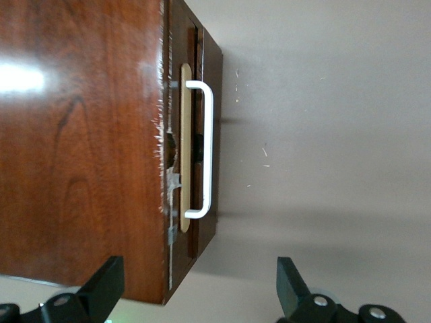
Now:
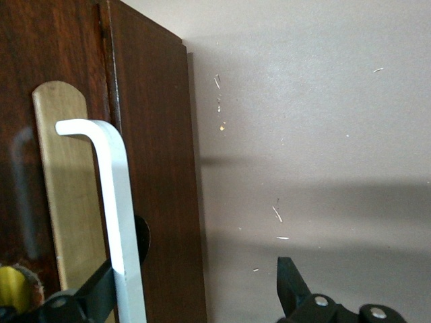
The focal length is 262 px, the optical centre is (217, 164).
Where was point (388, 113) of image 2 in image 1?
[325, 100]
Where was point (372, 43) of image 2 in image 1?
[321, 64]
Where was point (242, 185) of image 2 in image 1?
[245, 135]
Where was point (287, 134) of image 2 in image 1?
[274, 107]
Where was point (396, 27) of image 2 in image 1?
[332, 58]
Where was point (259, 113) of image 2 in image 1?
[260, 94]
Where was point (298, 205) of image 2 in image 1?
[276, 147]
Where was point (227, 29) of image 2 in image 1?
[246, 44]
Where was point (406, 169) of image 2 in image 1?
[331, 129]
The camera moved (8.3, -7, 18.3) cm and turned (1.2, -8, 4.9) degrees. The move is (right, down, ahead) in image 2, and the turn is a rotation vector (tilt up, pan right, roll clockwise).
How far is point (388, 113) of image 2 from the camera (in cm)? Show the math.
Same point in image 1: (325, 100)
Lens distortion: small
With the camera's turn undone = (325, 100) rotated by (-1.2, 8, -4.9) degrees = (364, 90)
Parallax in x = 364 - 388 = -24 px
Pixels from centre = 364 - 217 = 147 px
Depth = (focal length · move right - pixels from centre · move ahead) / parallax = (262 · 8.3 - 147 · 18.3) / (-24) = (2174.6 - 2690.1) / (-24) = -515.5 / (-24) = 21.5 cm
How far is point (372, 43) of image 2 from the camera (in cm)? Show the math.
Same point in image 1: (321, 64)
Lens distortion: small
With the camera's turn undone = (321, 64) rotated by (-1.2, 8, -4.9) degrees = (355, 53)
Parallax in x = 355 - 372 = -17 px
Pixels from centre = 355 - 217 = 138 px
Depth = (focal length · move right - pixels from centre · move ahead) / parallax = (262 · 8.3 - 138 · 18.3) / (-17) = (2174.6 - 2525.4) / (-17) = -350.8 / (-17) = 20.6 cm
